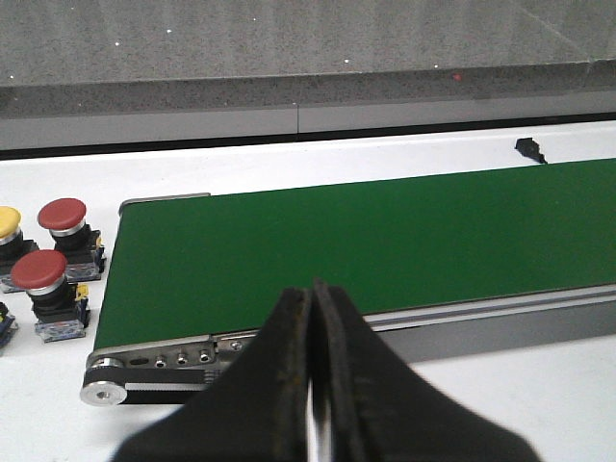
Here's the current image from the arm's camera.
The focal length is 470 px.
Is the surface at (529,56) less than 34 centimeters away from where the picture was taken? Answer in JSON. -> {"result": false}
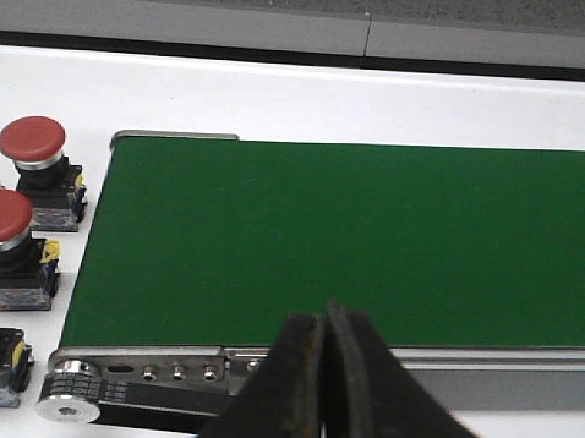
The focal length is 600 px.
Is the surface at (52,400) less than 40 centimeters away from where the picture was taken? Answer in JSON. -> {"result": true}
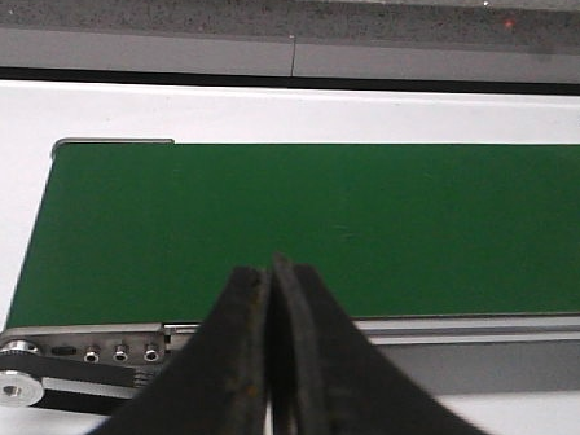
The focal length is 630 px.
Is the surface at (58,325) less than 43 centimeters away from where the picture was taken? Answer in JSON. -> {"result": true}
